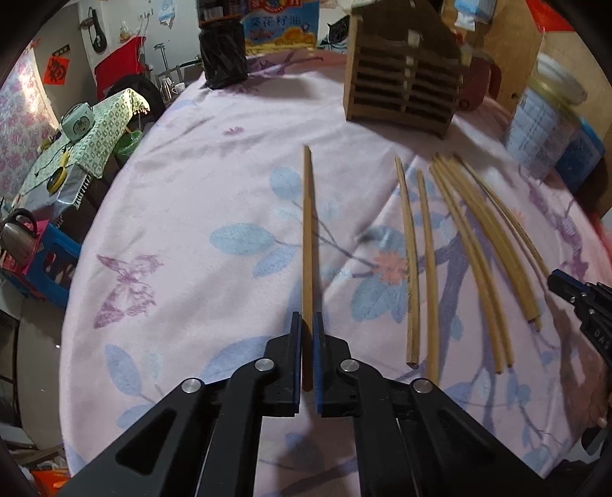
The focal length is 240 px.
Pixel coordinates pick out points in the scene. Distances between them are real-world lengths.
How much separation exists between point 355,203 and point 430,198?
0.078m

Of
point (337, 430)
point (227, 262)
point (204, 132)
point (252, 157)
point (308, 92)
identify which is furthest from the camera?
point (308, 92)

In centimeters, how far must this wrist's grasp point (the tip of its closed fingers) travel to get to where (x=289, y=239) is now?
6.1

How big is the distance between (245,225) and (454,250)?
0.169 m

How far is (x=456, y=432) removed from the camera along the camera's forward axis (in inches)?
1.61

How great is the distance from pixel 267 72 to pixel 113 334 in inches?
18.65

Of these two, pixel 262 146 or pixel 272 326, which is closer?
pixel 272 326

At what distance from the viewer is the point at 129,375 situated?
0.109 metres

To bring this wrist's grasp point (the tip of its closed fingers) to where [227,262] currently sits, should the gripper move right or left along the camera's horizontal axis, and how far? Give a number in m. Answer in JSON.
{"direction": "left", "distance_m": 0.054}

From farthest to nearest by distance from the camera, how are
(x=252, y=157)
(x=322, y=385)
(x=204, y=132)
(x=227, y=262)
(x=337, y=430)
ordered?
(x=204, y=132) > (x=252, y=157) > (x=227, y=262) > (x=337, y=430) > (x=322, y=385)

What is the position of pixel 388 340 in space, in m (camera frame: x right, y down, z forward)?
(0.050, 0.049, 0.133)

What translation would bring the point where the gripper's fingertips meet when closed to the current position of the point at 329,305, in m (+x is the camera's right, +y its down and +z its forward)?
(0.014, -0.007, 0.012)

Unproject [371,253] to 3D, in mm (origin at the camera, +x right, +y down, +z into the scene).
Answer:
(45, -5, 162)

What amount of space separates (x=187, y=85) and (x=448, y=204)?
2.433 m

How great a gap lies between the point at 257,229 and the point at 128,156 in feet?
5.496

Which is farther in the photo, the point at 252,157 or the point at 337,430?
the point at 252,157

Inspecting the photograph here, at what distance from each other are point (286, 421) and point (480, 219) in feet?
0.778

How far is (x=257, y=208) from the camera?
17.6 centimetres

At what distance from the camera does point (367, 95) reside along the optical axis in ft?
0.716

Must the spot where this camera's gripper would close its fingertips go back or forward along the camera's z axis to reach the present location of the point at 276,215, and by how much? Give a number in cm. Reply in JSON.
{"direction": "forward", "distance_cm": 4.4}

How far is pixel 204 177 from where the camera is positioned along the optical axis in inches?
7.58

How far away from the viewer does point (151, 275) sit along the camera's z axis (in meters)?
0.145

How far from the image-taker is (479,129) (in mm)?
294

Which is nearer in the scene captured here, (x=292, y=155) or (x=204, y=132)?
(x=292, y=155)

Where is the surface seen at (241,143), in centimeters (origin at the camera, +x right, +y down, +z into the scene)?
(-6.9, -12.3, 22.0)

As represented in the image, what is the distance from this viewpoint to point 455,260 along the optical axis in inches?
6.41

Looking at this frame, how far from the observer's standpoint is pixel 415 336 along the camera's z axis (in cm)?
13.4
